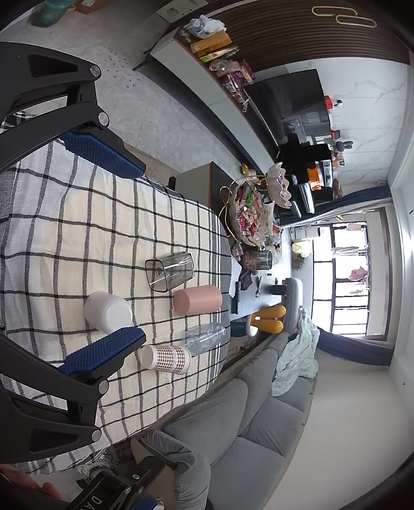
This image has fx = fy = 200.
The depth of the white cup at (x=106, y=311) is 25.1 cm.
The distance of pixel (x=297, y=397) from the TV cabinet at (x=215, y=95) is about 308.0 cm.
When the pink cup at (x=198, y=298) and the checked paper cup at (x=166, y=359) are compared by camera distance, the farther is the pink cup.
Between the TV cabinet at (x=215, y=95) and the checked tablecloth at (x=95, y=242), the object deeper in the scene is the TV cabinet.
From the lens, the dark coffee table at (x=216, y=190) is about 80.8 cm away.
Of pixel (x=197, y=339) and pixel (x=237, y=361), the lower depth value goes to pixel (x=197, y=339).
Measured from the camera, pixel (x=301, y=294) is 262.6 cm away.
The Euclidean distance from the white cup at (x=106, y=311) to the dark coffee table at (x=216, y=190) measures 69.1 cm.
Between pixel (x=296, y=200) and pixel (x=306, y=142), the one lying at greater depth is pixel (x=296, y=200).
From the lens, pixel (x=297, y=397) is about 159.1 cm away.
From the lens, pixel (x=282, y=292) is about 143.8 cm away.
